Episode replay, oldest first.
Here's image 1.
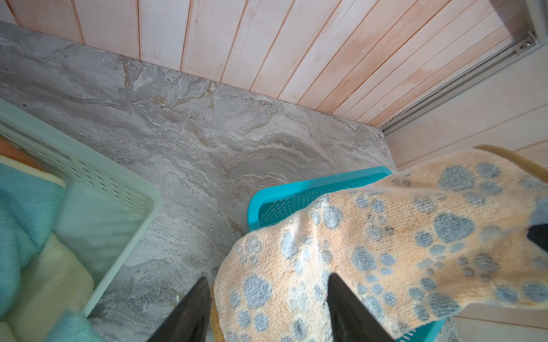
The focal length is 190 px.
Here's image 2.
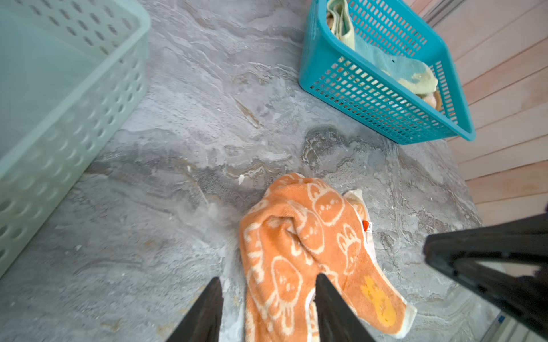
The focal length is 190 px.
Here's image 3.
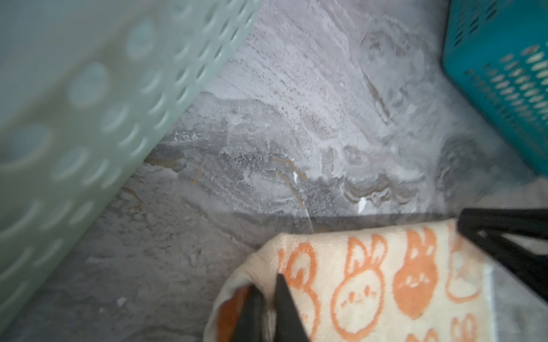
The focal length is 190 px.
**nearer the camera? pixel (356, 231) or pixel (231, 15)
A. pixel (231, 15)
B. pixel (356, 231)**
A

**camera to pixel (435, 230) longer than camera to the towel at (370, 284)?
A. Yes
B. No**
A

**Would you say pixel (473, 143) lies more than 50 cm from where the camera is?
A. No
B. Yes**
A

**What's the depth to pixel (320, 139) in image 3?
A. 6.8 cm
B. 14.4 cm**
B

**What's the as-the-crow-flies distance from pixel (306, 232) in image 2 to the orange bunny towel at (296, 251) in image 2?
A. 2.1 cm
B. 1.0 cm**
A

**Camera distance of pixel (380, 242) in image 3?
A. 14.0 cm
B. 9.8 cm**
A

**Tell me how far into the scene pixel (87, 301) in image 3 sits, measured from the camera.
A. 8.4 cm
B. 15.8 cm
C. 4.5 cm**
A

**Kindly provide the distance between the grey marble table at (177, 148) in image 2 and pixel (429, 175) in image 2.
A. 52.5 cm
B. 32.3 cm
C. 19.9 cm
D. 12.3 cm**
A

